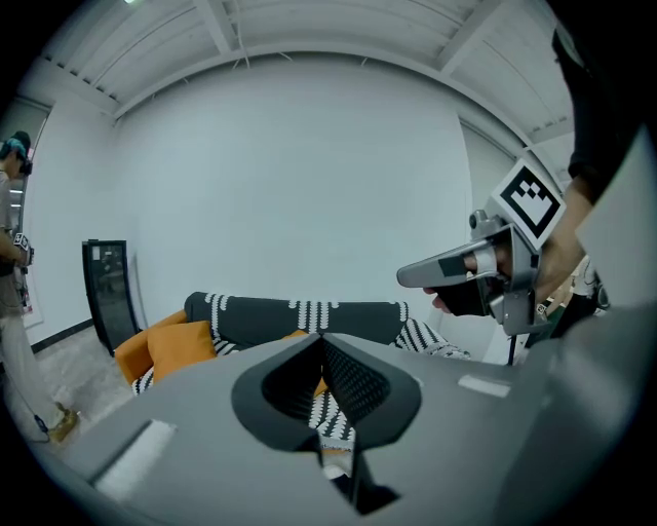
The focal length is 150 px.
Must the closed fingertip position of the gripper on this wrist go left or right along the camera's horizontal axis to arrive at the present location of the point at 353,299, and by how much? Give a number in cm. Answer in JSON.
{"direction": "right", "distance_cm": 15.9}

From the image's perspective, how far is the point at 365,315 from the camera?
946 millimetres

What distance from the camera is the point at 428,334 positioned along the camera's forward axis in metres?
0.78

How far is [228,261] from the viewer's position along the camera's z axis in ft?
3.03

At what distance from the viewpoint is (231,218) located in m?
0.90

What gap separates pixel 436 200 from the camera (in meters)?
0.95

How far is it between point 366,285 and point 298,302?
0.46 metres

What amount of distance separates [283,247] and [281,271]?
155mm

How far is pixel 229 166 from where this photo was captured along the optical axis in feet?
2.85

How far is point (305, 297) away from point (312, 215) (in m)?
0.52

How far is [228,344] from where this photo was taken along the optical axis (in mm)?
856

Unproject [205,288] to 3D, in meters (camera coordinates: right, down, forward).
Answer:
(-0.864, 0.183, 0.924)

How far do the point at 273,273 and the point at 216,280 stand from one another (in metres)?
0.43

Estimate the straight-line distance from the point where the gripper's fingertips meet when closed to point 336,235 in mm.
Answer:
860

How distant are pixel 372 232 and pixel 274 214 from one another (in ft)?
2.05

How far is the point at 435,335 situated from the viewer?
2.486 feet

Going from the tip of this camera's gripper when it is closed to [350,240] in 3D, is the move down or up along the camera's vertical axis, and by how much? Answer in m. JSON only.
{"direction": "up", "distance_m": 0.187}

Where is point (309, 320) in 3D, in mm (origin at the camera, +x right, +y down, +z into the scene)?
(-113, 355, 916)

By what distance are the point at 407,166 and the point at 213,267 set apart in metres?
1.52

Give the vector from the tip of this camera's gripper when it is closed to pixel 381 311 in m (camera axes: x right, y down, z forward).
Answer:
(0.344, 0.272, 0.854)

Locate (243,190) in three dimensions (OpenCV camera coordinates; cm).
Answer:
(-55.1, -47.2, 89.1)

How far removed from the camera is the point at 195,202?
0.87 meters
